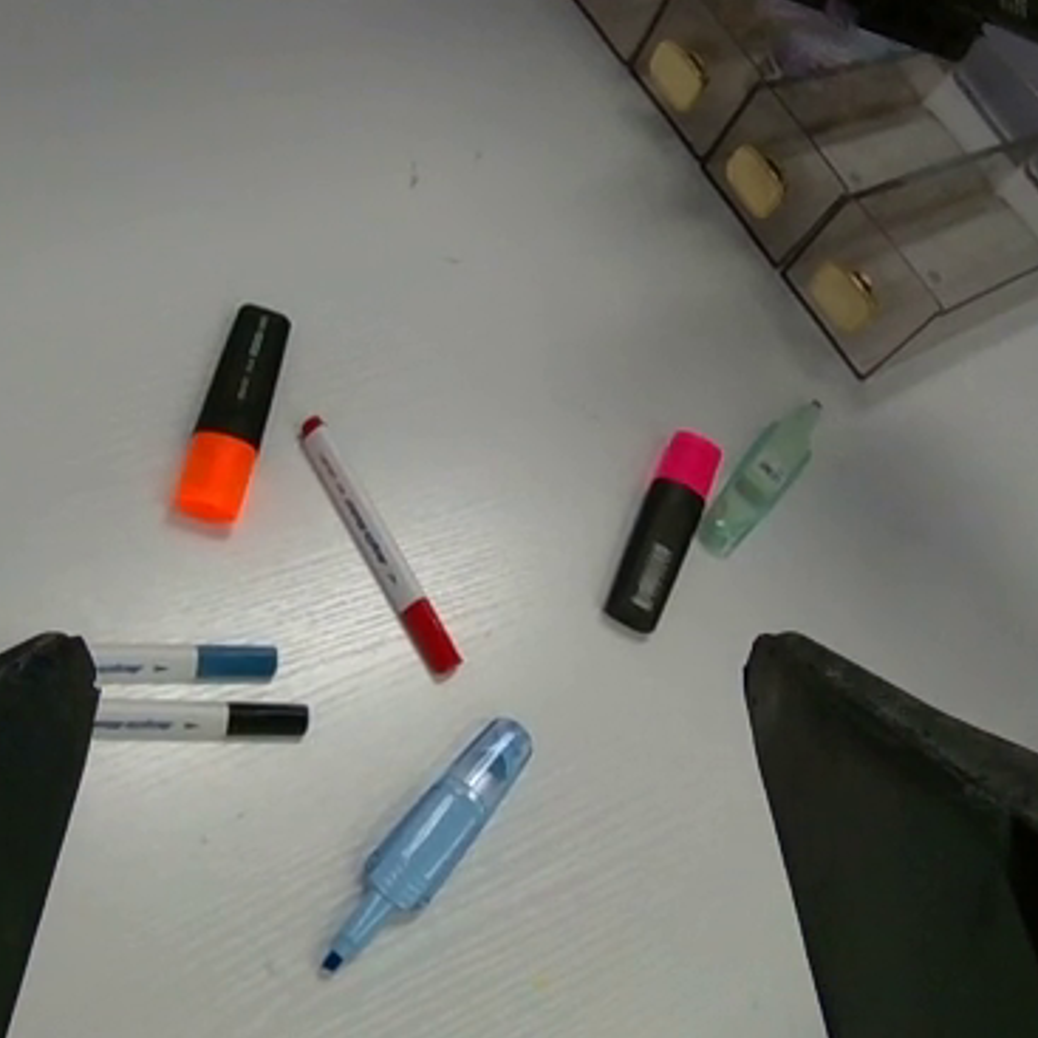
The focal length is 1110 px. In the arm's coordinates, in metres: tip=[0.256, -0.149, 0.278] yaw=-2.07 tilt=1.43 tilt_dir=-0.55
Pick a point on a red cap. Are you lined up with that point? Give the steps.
Red cap: pixel (425, 629)
Where the gripper would land, going straight down: (200, 965)
Offset right in the image ≈ 0.073 m
Offset up in the image ≈ 0.130 m
Image right, in the arm's axes = (cos(yaw), sin(yaw)) = (cos(-2.07), sin(-2.07)) = (-0.479, -0.878)
Image up, in the arm's axes = (-sin(yaw), cos(yaw)) = (0.878, -0.479)
Move = offset right × image right + offset up × image up = 0.073 × (-0.479, -0.878) + 0.130 × (0.878, -0.479) = (0.079, -0.126) m
New position = tip + move = (0.256, -0.149) + (0.079, -0.126) = (0.335, -0.275) m
Distance to move = √(0.079² + (-0.126)²) = 0.149 m
Lined up (within 0.02 m)? 0.149 ≥ 0.02, so no
